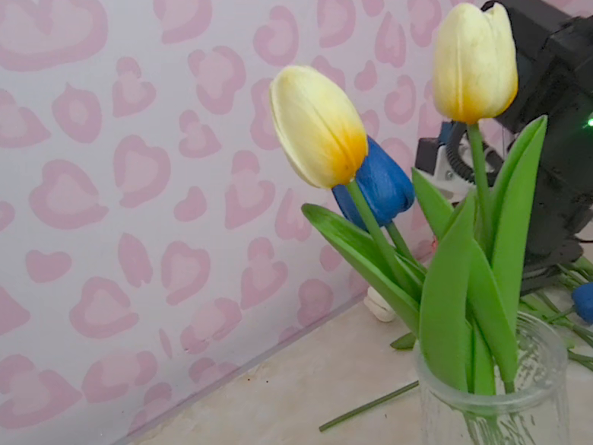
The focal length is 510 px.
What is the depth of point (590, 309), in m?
0.518
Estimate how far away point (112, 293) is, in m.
0.517
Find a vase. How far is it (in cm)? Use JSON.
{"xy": [495, 440], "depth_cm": 22.1}
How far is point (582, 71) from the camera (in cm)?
28.3
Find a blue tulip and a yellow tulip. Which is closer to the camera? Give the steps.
Blue tulip: at (383, 180), depth ~ 22.0 cm
Yellow tulip: at (318, 120), depth ~ 18.6 cm
Compare the depths: 18.6 < 22.0
Answer: yellow tulip
